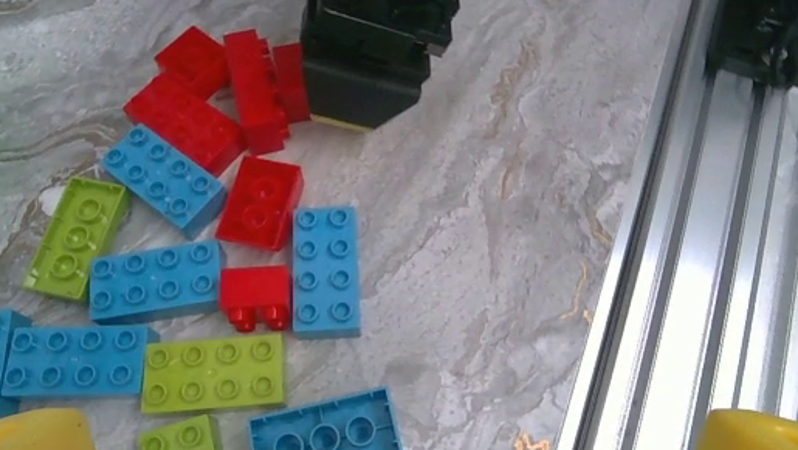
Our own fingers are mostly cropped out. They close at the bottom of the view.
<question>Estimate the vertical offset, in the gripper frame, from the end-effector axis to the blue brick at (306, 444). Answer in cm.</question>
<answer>down by 13.4 centimeters</answer>
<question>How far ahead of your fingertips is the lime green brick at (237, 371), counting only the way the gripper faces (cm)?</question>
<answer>15.1 centimeters</answer>
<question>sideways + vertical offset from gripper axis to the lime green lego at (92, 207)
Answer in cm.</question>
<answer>left by 16.0 centimeters, down by 6.3 centimeters</answer>
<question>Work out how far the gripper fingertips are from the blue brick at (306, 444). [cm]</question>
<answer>18.9 centimeters</answer>
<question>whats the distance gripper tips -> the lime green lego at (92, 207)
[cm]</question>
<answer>28.3 centimeters</answer>
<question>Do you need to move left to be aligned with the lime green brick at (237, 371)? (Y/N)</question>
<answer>Y</answer>
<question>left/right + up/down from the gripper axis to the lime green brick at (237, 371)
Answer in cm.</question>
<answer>left by 7.0 centimeters, down by 11.2 centimeters</answer>
